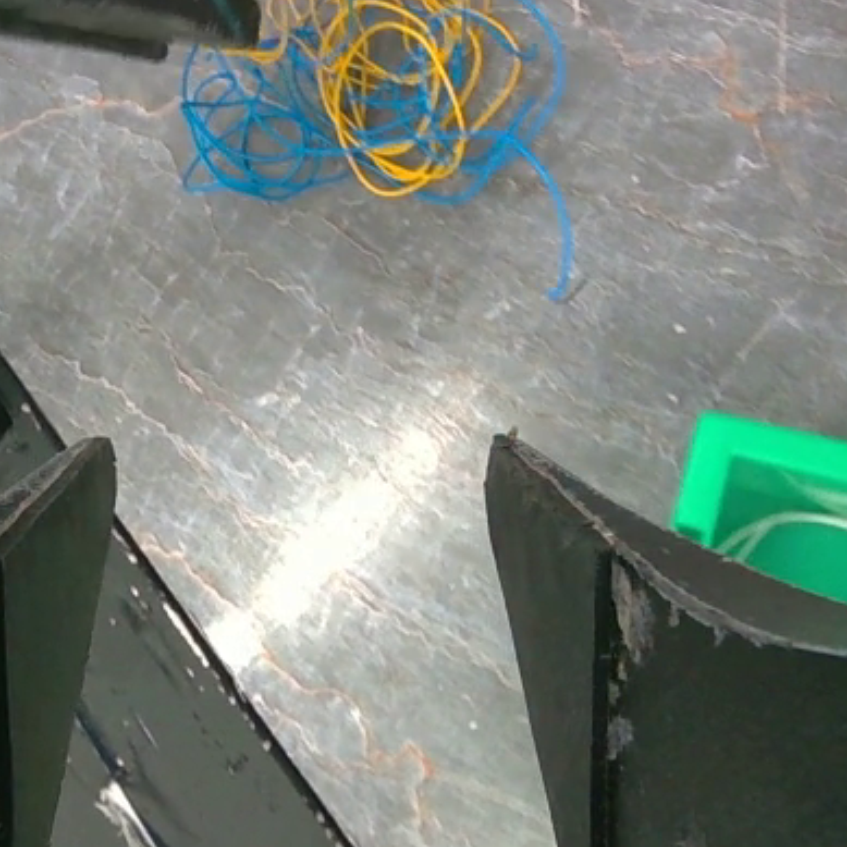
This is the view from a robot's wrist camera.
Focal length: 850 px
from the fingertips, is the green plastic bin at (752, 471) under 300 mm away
yes
